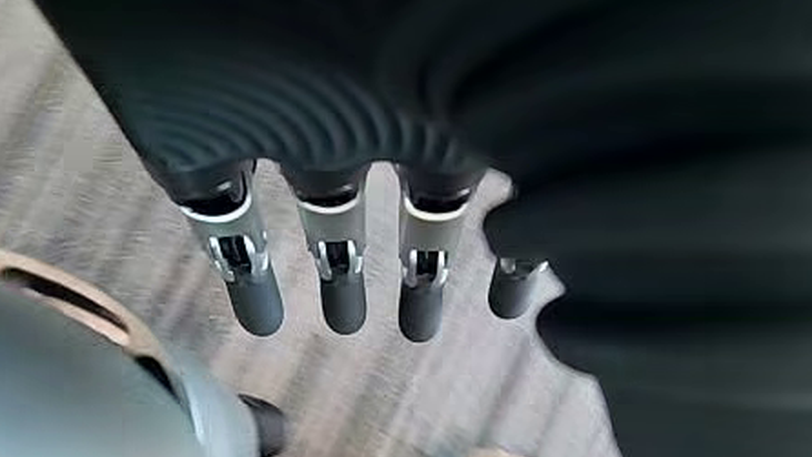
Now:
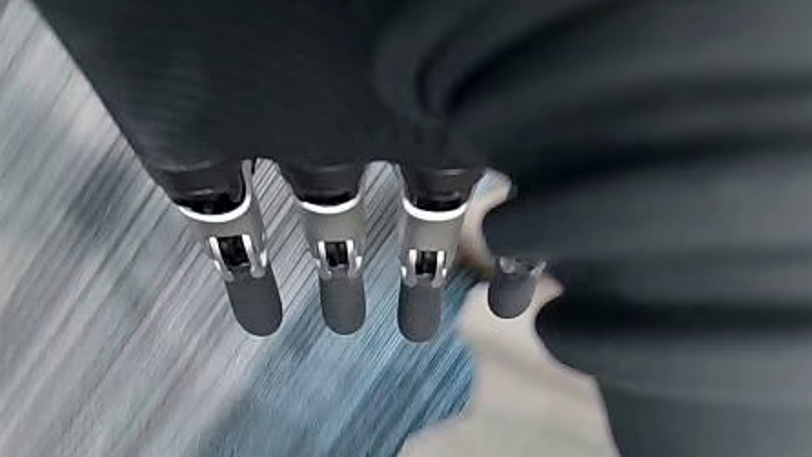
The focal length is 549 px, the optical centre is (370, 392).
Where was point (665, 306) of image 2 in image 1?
on the gripper
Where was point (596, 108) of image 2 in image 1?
on the gripper
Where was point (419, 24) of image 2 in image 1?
on the gripper
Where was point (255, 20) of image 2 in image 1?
on the gripper
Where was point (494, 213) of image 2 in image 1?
on the gripper
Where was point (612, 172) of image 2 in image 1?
on the gripper
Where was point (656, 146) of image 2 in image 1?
on the gripper
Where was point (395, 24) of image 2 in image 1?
on the gripper
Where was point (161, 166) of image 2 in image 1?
on the gripper
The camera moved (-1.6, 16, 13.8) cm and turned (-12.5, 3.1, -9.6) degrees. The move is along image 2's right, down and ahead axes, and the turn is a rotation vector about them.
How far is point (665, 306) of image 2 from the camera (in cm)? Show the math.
In image 1: it moves with the camera, so can't triangulate
Depth ≈ 5.3 cm
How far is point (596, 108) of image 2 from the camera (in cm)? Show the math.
In image 1: it moves with the camera, so can't triangulate
Depth ≈ 4.8 cm
